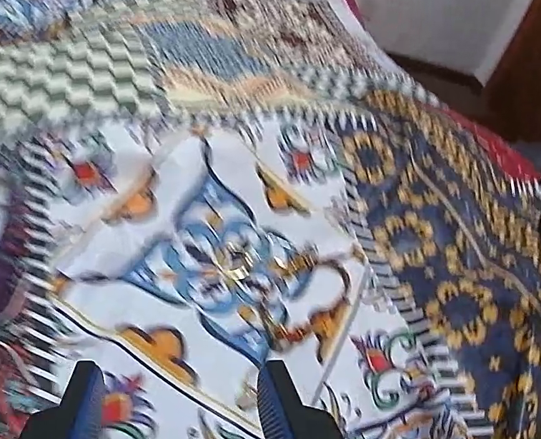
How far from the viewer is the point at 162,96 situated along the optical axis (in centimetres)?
28.2

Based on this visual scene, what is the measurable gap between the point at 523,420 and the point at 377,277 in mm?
127

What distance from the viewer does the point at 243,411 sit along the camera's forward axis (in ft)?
0.591

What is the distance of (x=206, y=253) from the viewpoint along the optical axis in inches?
9.39

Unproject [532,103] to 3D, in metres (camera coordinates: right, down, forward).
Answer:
(1.262, -0.563, 1.769)

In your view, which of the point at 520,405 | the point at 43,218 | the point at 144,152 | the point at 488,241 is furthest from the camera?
the point at 488,241

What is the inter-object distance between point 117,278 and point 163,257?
29 millimetres

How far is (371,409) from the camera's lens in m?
0.202

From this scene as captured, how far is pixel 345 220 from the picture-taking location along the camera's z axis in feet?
0.946

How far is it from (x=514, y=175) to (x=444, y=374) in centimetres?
21.4

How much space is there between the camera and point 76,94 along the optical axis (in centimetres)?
25.3

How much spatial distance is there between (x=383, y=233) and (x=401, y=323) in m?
0.068

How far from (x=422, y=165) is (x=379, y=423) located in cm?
19.3

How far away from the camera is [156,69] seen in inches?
11.78

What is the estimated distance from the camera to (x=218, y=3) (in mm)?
594

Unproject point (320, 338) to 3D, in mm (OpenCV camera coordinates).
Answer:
(27, 60, 221)

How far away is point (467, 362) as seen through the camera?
209mm

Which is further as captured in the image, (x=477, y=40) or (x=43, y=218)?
(x=477, y=40)

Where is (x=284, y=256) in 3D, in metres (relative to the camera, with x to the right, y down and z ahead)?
(0.008, 0.021, 0.256)

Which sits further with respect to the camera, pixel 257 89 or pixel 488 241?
pixel 257 89

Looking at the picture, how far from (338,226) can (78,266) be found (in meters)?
0.162

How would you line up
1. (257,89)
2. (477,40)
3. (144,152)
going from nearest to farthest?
(144,152), (257,89), (477,40)

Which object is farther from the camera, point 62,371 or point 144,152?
point 144,152
